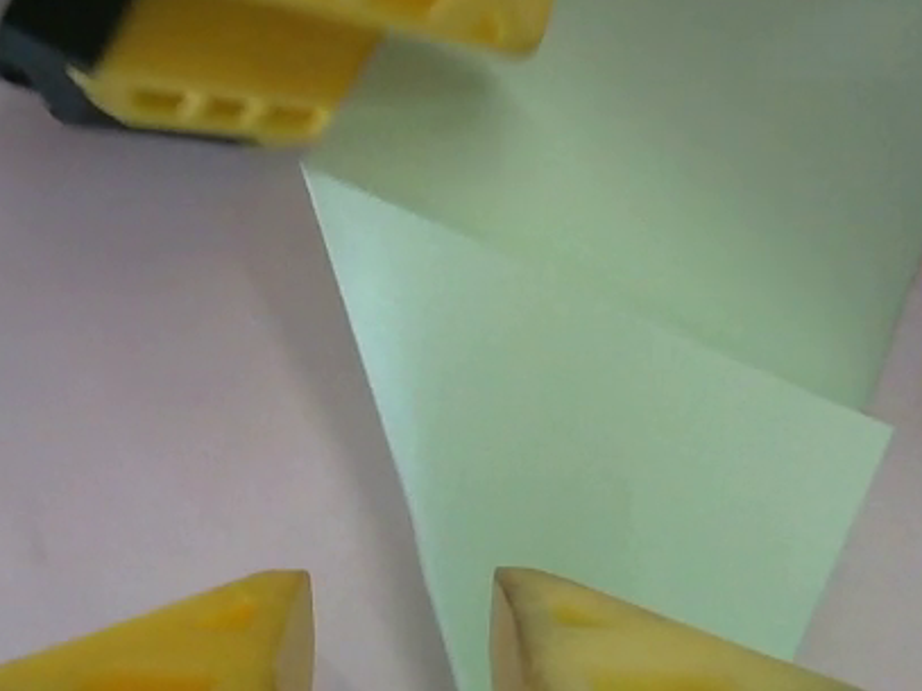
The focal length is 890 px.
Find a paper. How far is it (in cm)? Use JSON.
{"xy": [644, 433], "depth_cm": 14.7}
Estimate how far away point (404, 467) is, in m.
0.15
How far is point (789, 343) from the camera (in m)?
0.15
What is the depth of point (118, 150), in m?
0.20
